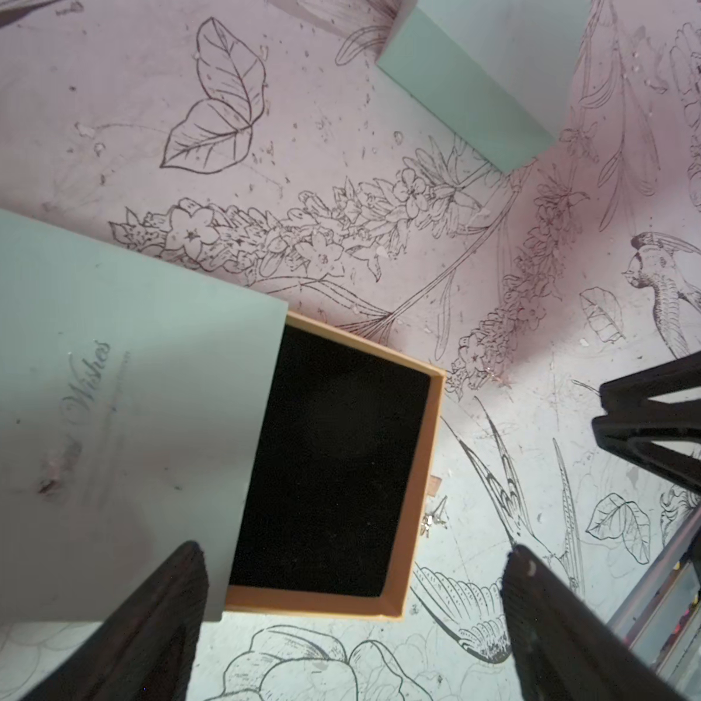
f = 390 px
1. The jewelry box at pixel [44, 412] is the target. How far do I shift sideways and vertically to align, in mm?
left 79 millimetres, then up 28 millimetres
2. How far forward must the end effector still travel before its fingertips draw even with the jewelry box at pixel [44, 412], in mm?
20 millimetres
